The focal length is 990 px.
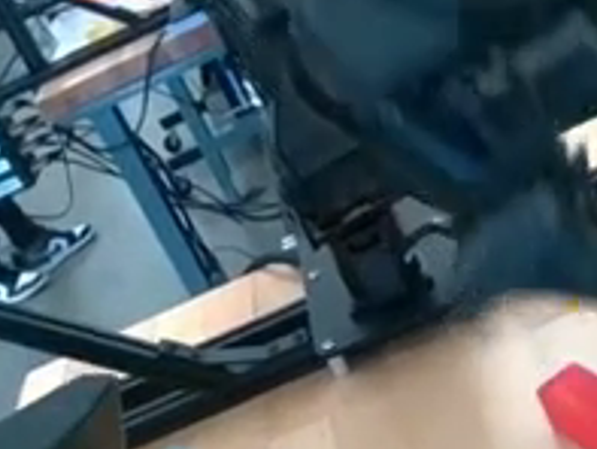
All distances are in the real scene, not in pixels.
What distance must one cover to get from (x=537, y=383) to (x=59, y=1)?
1788mm

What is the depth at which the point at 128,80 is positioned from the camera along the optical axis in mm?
1885

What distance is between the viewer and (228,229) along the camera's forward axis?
2.66 metres

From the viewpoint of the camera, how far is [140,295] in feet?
8.96

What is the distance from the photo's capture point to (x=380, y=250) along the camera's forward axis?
681mm

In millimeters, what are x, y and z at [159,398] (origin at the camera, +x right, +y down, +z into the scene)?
(-102, 128, 725)

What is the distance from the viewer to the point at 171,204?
2.11 m

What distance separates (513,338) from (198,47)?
4.374 feet

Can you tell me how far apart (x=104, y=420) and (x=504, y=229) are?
0.34m

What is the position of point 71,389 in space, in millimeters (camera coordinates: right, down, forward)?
(-23, 16, 98)

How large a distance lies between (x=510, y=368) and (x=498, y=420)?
0.153ft

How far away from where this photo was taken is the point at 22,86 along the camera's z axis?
76.85 inches

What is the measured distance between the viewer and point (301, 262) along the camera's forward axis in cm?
80.3

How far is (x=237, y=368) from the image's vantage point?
2.323 ft

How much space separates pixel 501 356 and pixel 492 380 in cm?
2.4

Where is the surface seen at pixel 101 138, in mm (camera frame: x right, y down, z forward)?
(-384, -168, 1950)

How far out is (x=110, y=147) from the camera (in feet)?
6.45
